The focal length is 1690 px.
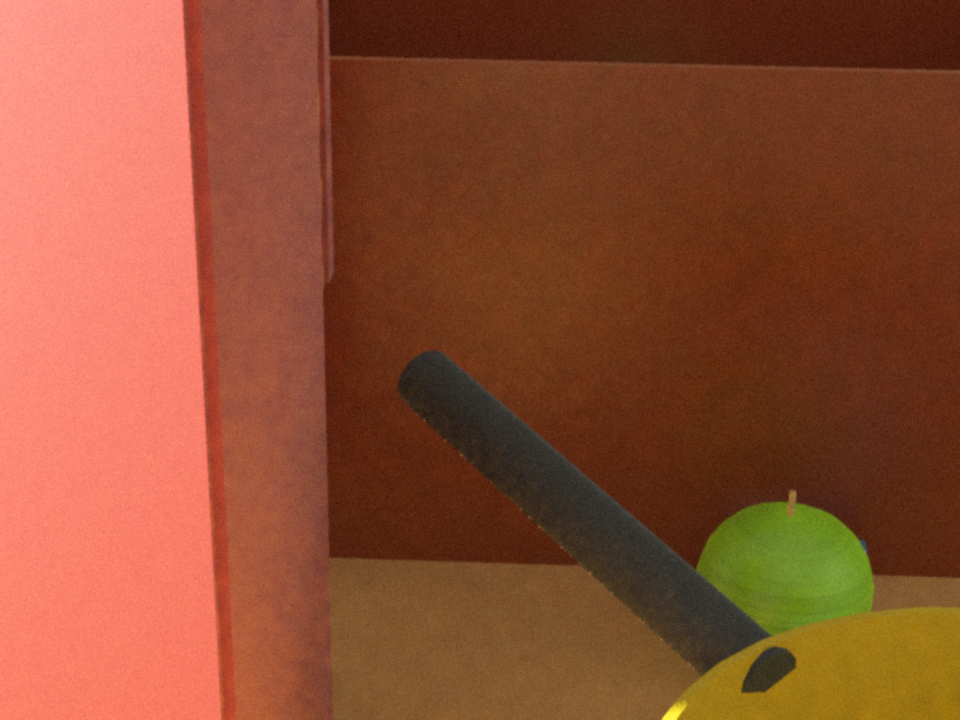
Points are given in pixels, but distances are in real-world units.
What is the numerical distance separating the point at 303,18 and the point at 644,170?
0.700 ft

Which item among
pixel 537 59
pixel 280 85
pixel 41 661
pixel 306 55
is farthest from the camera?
pixel 537 59

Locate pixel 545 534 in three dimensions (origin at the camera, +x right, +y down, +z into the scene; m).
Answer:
(0.028, 0.075, 0.729)

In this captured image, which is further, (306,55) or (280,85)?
(306,55)

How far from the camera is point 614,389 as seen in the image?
701mm

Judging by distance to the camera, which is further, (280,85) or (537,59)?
(537,59)

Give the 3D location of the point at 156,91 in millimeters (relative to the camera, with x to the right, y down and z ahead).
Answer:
(-69, -57, 361)

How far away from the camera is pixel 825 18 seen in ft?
2.924

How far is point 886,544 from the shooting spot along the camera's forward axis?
28.53 inches

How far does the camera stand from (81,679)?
0.422 meters

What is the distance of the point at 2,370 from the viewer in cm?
39.0

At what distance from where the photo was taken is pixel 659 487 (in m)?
0.718

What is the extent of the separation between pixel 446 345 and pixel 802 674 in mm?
260

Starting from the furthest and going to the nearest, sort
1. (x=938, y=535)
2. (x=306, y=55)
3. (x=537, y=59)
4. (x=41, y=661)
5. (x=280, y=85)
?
(x=537, y=59) > (x=938, y=535) > (x=306, y=55) > (x=280, y=85) > (x=41, y=661)

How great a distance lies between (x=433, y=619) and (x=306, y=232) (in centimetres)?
23.8

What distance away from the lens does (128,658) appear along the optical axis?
1.372ft

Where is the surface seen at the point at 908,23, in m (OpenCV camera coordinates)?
(0.226, -0.177, 0.890)

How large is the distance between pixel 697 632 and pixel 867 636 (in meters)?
0.050

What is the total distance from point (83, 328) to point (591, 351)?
339 millimetres

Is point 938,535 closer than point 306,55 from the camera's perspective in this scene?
No

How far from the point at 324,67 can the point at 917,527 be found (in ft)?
1.066

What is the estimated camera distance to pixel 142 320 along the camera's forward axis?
382 millimetres

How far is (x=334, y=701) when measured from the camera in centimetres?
63.8
